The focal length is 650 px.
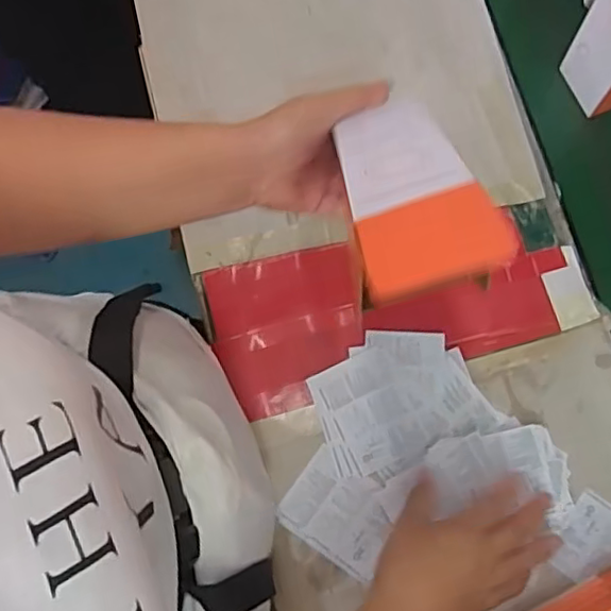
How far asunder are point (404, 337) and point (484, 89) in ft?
0.842

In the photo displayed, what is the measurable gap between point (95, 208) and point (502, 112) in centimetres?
40.1

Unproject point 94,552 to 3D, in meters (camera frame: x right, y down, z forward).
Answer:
(-0.070, 0.082, 0.226)

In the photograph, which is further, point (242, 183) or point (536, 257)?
point (536, 257)

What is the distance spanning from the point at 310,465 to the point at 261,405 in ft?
0.217

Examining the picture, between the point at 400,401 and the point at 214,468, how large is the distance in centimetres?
21.7

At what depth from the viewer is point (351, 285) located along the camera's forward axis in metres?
0.586

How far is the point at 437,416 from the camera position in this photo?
553 millimetres

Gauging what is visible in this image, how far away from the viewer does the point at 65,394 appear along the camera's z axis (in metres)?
0.238

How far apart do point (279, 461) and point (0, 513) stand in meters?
0.364

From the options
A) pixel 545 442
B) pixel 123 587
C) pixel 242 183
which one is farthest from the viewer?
pixel 545 442

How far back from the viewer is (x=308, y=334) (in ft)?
1.913

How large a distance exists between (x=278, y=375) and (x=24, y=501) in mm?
365

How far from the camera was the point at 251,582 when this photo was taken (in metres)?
0.412

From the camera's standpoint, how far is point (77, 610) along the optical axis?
21.7cm

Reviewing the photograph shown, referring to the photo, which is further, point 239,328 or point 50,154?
point 239,328

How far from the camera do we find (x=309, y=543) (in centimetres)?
54.1

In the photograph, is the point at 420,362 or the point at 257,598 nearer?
the point at 257,598

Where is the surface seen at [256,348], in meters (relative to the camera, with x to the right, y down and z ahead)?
(-0.042, 0.037, 0.577)

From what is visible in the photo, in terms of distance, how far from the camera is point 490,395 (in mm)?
556

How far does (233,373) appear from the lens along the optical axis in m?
0.574

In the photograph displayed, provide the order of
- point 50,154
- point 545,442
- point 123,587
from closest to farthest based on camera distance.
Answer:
point 123,587 → point 50,154 → point 545,442

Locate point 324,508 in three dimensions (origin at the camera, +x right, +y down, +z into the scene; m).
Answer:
(0.017, 0.168, 0.544)
